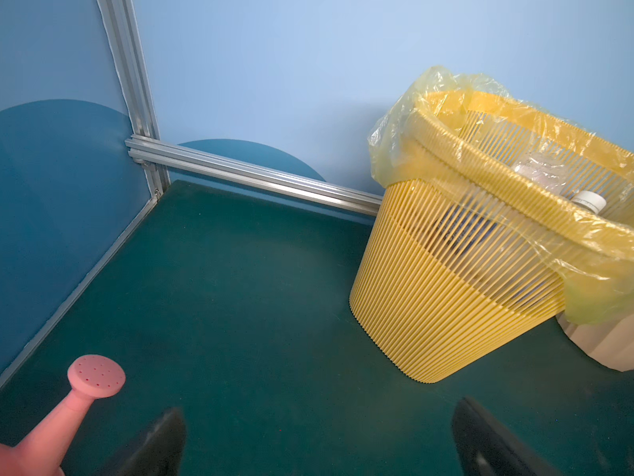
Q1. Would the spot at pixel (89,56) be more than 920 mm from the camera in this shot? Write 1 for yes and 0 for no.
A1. 0

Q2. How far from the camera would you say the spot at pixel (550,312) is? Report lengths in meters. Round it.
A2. about 0.25 m

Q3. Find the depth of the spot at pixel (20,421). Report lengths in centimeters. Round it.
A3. about 26 cm

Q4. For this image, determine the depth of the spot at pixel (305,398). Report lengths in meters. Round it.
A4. about 0.34 m

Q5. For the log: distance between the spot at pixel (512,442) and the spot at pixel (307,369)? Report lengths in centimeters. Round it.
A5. about 33 cm

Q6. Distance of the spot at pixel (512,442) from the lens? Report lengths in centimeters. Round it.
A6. about 7 cm

